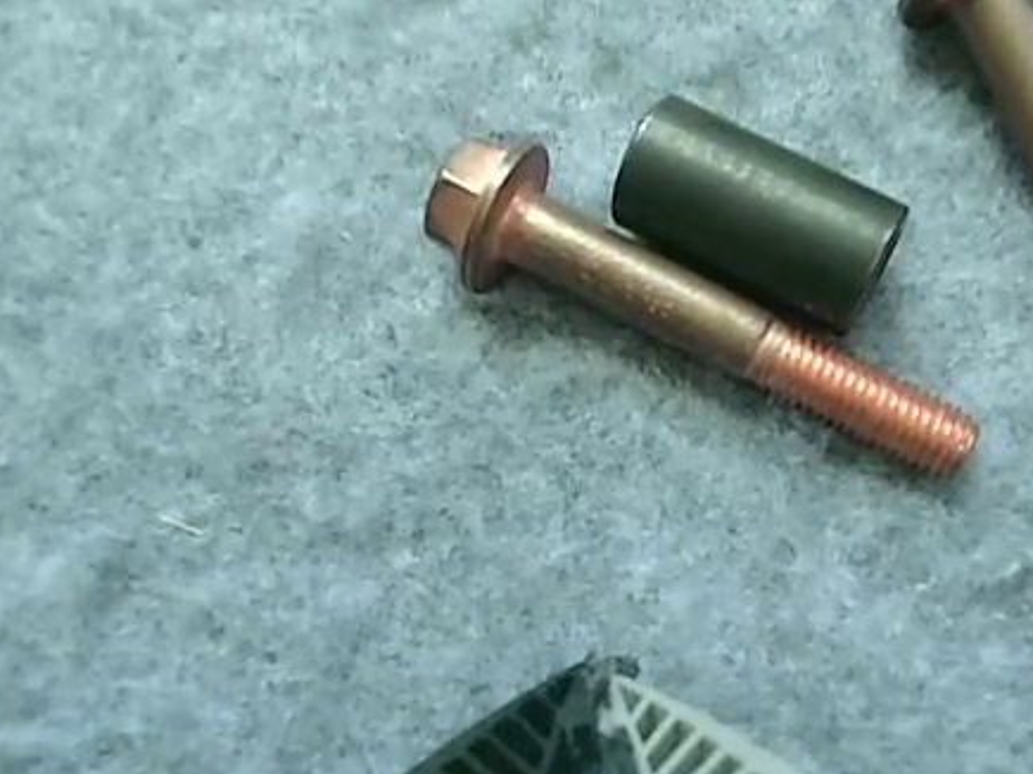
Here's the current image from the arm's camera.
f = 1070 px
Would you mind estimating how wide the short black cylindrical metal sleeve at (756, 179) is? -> It measures about 0.7 inches.
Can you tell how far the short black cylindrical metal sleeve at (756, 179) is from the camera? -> It's 5.2 inches away.
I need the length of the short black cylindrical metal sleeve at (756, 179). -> 1.4 inches end to end.
